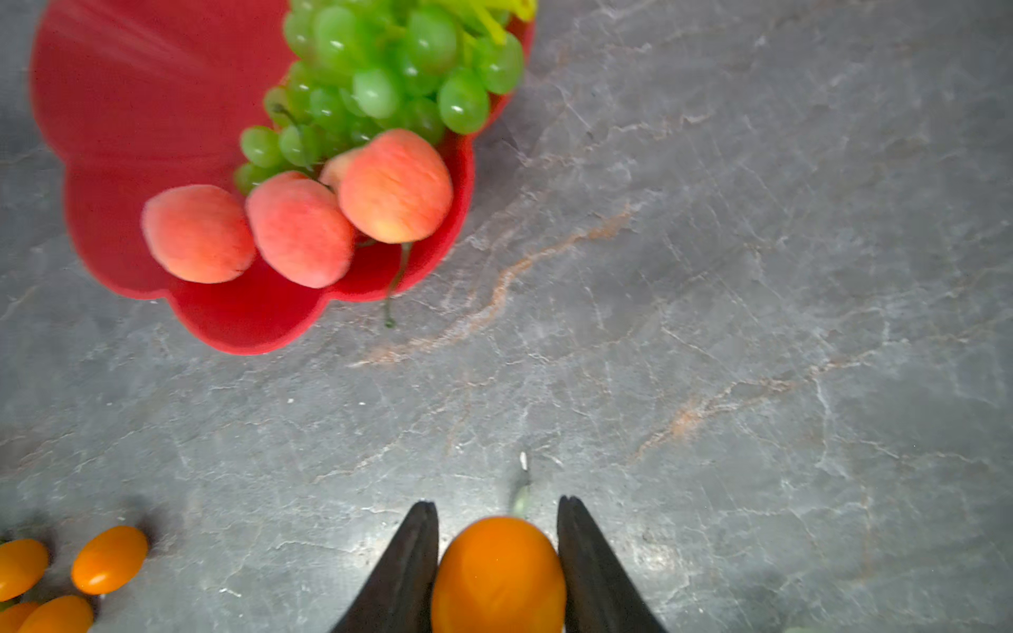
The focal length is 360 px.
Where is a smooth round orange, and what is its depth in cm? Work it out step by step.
Pixel: (111, 559)
Edge pixels: (93, 539), (127, 582)
Span in the image = √((127 − 93)² + (582 − 539)²) = 55 px
True span ≈ 3.2 cm
Distance from the camera = focal length × true span / span in the image = 360 × 3.2 / 55 = 20.9 cm
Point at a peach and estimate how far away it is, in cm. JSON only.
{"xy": [195, 227], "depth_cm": 15.7}
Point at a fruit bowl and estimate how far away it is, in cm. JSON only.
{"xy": [153, 75], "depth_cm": 20.5}
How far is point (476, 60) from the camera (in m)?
0.13
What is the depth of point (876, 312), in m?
0.17
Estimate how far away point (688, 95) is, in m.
0.18
